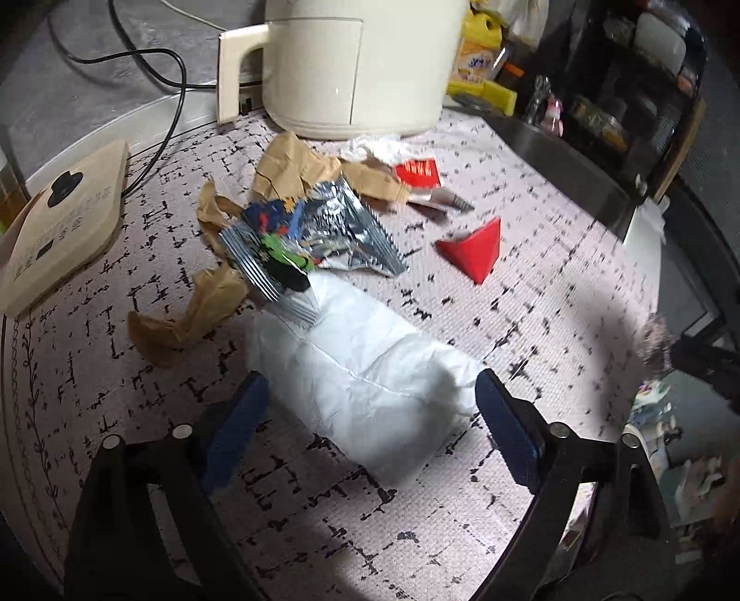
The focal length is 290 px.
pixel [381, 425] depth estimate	124 millimeters.
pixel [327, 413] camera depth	124 millimeters.
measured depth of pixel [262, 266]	122 millimeters.
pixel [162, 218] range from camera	180 millimeters.
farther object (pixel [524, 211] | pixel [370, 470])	Pixel [524, 211].
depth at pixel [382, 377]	138 millimeters.
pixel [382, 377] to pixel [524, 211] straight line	224 millimeters.
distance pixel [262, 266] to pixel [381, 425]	91 millimeters.
